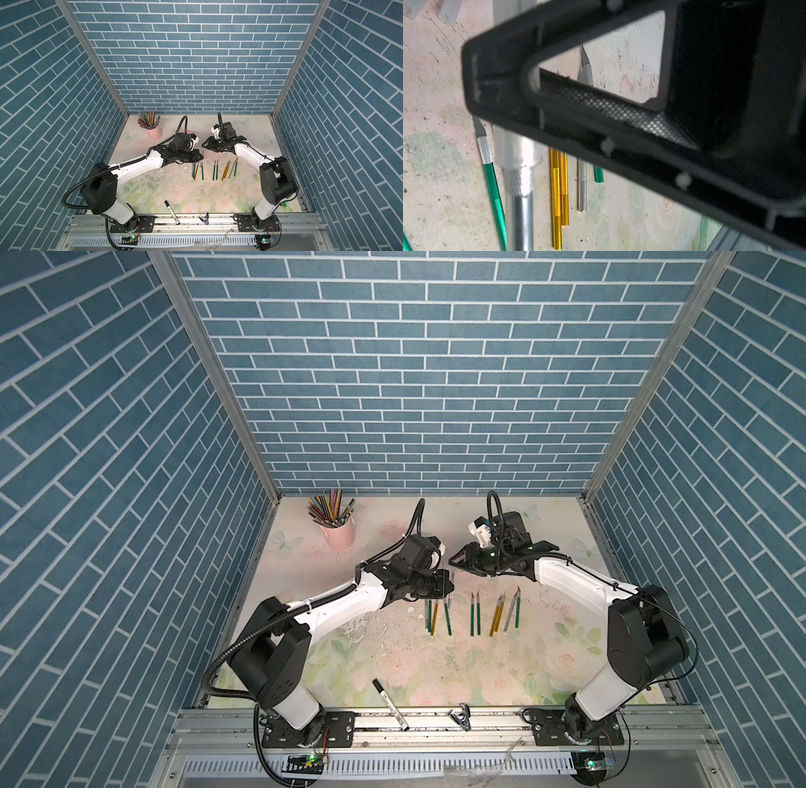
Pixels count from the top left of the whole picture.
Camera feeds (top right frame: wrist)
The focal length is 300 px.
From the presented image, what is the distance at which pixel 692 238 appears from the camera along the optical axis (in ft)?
1.545

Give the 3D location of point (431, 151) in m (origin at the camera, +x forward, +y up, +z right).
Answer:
(0.184, -0.017, -0.117)

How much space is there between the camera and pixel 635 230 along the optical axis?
36.7cm

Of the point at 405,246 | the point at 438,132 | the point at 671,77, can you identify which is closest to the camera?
the point at 671,77

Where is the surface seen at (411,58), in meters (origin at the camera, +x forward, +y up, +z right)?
(0.177, 0.042, -0.127)

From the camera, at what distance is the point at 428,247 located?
7.08 inches

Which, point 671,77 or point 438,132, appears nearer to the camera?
point 671,77

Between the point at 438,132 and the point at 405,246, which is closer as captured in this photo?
the point at 405,246

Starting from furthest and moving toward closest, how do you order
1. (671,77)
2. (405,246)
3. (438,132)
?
(438,132) > (405,246) > (671,77)

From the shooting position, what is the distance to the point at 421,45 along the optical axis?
0.182 meters

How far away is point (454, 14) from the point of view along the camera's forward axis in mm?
203

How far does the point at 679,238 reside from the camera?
17.54 inches

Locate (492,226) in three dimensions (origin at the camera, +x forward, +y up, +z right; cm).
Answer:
(22.0, -7.4, -8.5)

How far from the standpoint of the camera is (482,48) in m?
0.066

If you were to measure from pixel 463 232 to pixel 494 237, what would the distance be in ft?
0.089

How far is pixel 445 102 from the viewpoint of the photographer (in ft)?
0.636

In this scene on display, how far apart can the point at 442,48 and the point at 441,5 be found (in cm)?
3.0

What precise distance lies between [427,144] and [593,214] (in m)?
0.182

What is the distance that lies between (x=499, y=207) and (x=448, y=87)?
3.70 inches

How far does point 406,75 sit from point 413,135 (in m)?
0.038

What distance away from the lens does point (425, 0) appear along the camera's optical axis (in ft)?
0.607

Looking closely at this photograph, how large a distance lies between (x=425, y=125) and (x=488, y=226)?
0.284 feet
